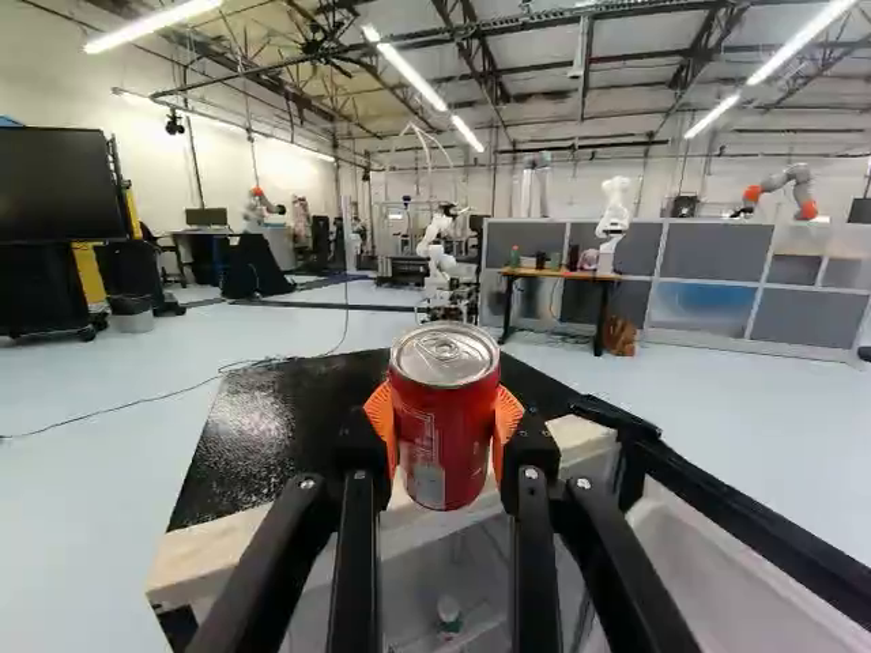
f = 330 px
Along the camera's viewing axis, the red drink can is 175mm out.
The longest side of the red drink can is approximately 114mm.
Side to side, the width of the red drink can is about 50mm.
